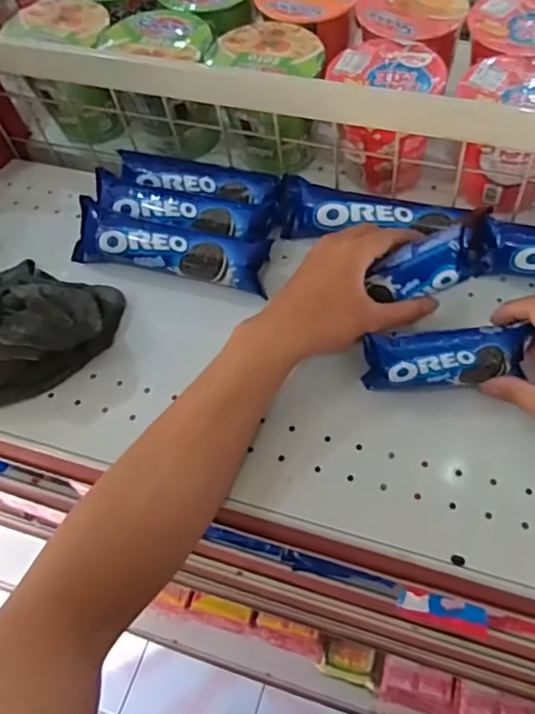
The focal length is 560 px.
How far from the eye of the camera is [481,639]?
0.487m

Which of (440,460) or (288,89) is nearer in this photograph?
(440,460)

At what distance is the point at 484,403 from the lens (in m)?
0.422

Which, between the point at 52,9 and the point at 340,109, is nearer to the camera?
the point at 340,109

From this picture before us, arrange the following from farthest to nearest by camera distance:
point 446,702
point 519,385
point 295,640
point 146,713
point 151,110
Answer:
point 146,713
point 295,640
point 446,702
point 151,110
point 519,385

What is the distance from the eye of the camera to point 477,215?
0.481 meters

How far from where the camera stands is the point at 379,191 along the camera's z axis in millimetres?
551

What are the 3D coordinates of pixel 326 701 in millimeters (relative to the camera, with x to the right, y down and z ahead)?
(128, 693, 1154)

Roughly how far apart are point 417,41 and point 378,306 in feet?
0.913

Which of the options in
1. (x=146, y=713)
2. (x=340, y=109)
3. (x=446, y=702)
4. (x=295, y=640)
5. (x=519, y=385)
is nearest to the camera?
(x=519, y=385)

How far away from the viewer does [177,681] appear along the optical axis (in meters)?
1.357

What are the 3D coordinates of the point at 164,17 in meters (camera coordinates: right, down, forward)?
(-0.099, -0.342, 0.574)

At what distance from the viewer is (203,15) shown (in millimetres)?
576

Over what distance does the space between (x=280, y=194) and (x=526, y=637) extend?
45.2cm

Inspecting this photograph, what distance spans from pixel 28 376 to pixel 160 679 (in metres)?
1.152

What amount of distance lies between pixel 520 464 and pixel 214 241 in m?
0.308

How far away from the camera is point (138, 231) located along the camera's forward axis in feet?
1.692

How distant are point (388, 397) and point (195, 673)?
118.3 cm

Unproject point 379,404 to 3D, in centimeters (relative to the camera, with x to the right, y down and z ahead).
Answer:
(9.2, 3.7, 44.0)

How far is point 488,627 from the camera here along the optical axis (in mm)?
486

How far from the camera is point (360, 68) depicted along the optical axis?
1.629 ft

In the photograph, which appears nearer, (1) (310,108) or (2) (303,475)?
(2) (303,475)

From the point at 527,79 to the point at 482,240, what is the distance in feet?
0.469
